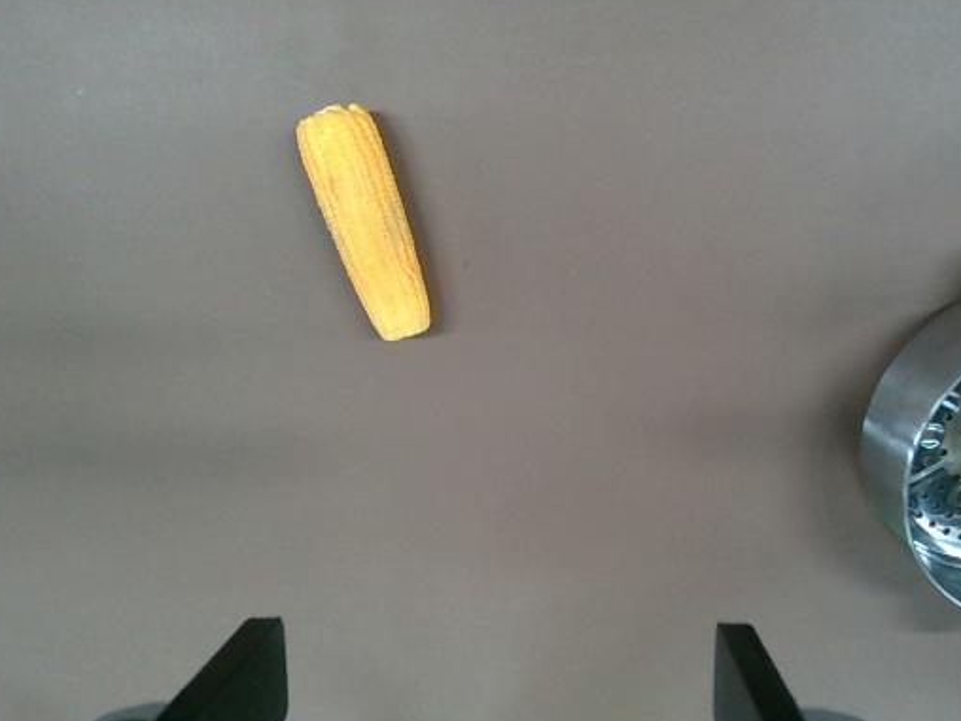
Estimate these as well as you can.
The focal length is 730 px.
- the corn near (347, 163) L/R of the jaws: Left
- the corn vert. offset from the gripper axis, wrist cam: 155 millimeters up
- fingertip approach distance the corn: 310 millimeters
